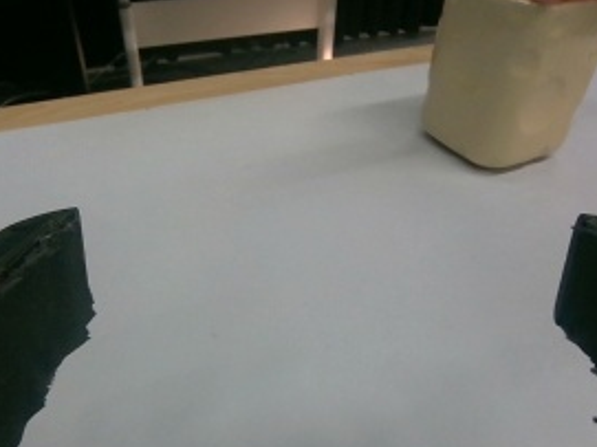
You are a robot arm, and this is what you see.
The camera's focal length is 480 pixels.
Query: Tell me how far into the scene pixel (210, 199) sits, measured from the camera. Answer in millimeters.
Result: I'd say 294 mm.
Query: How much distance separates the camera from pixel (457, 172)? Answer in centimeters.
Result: It's 33.2 cm away.
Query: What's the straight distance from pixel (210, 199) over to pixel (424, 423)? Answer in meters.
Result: ~0.175 m
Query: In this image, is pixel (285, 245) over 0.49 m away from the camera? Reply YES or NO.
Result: NO
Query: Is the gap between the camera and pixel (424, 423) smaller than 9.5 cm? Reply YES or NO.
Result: NO
